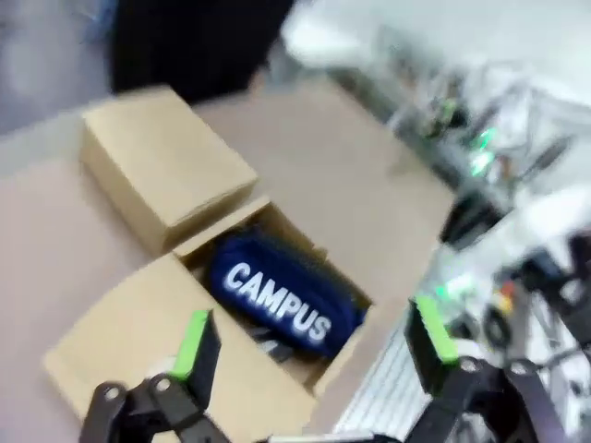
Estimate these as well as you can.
Which of the point at 364,149 or the point at 525,172 is the shorter distance from the camera? Tell me briefly.
=> the point at 364,149
Checking: how far is the point at 191,176 from my camera right now? No need to be exact. Answer in a sentence.
=> The depth is 45 cm.
Report the depth value at the point at 442,407. No need to be exact. Answer in a sentence.
=> The point at 442,407 sits about 7 cm away.
